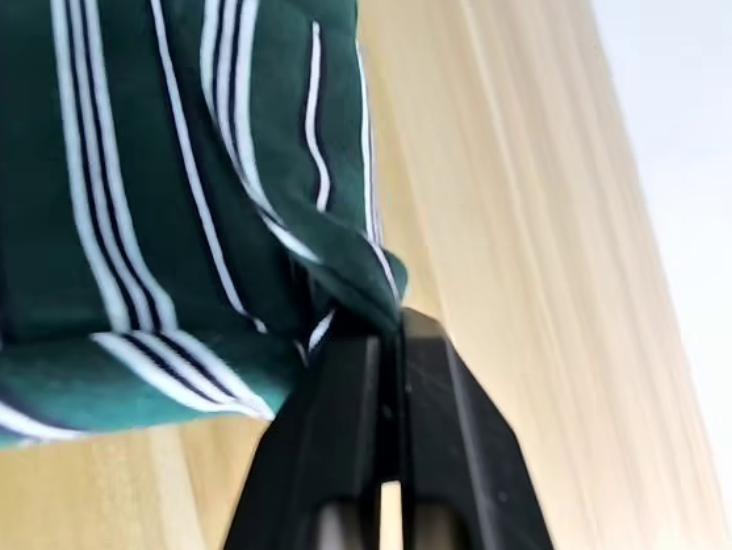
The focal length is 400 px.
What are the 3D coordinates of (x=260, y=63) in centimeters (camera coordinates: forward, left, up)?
(15.0, 3.9, 7.8)

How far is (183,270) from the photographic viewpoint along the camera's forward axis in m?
0.118

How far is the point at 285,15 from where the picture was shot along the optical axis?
0.525 feet

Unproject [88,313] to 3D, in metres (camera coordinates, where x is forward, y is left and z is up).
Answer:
(0.106, 0.075, -0.011)

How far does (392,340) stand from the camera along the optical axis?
7.6 cm

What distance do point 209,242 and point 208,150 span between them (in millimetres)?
34

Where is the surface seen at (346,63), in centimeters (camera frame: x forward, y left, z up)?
(17.2, 0.9, 8.9)

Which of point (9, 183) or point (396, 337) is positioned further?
point (9, 183)

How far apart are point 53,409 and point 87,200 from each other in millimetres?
60

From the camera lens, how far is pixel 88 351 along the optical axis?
10.0 cm

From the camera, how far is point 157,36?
0.143m

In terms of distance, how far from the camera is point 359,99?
0.172 metres

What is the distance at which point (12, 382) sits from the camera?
9.4 centimetres

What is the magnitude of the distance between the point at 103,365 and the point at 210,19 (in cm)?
12.7

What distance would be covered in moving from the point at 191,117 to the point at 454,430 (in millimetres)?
130

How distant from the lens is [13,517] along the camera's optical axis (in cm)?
9.1

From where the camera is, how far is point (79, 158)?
0.396ft

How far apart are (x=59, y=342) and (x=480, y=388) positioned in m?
0.104

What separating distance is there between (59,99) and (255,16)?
2.94 inches

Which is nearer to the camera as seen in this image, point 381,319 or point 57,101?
point 381,319

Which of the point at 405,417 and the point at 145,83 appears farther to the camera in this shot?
the point at 145,83
